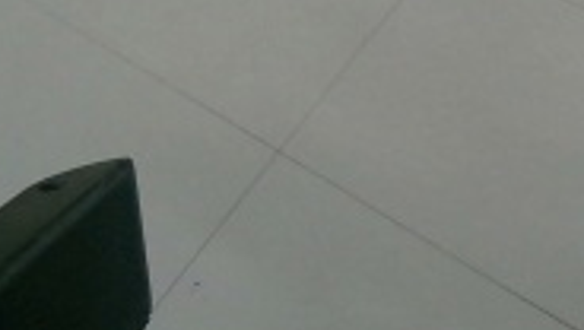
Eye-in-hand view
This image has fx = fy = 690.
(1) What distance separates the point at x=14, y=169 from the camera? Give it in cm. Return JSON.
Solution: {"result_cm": 22}
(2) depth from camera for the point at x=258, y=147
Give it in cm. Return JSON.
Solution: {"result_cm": 21}
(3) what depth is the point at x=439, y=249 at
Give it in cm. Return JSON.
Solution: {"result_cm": 19}
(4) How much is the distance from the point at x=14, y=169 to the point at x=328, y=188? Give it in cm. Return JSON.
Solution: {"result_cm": 9}
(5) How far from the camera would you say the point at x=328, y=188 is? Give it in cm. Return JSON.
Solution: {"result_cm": 20}
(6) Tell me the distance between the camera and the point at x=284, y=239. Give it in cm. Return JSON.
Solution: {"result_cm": 20}
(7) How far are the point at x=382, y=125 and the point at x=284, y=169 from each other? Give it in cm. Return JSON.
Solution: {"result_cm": 3}
